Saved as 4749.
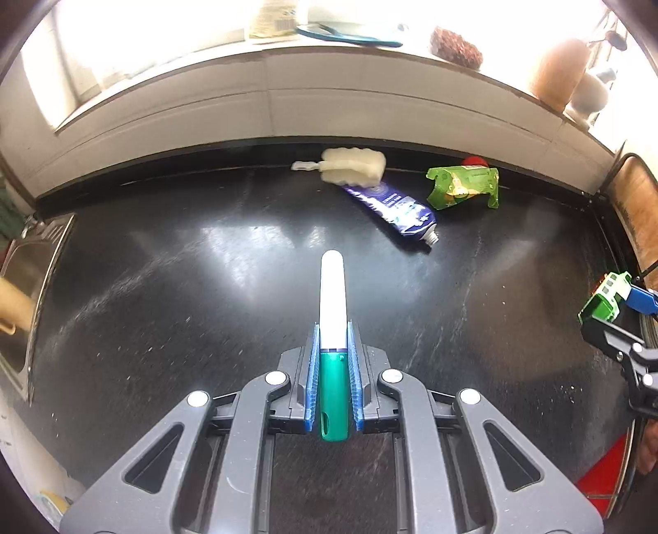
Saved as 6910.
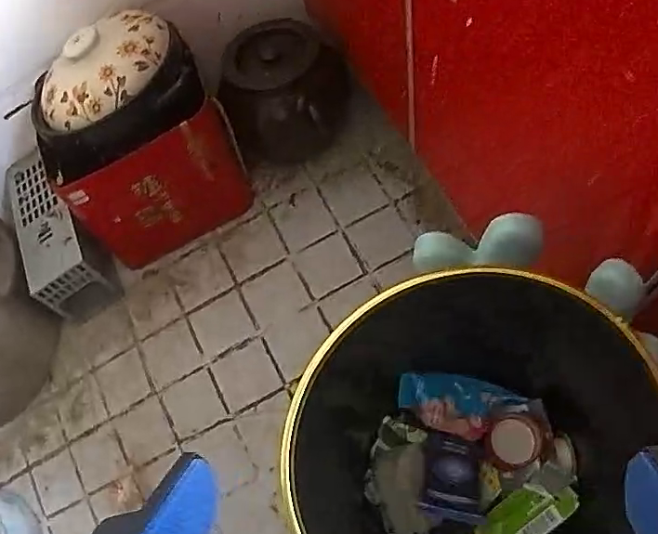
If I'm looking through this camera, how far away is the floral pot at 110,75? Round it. 72 centimeters
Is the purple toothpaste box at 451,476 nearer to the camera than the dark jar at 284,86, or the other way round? the purple toothpaste box
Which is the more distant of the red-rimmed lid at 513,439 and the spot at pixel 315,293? the spot at pixel 315,293
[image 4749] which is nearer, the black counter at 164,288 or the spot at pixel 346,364 the spot at pixel 346,364
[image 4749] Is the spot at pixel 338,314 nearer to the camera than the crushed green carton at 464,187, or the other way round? the spot at pixel 338,314
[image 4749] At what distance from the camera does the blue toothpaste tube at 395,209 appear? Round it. 28 centimeters
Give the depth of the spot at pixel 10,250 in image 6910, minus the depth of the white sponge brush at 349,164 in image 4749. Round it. 56 centimeters
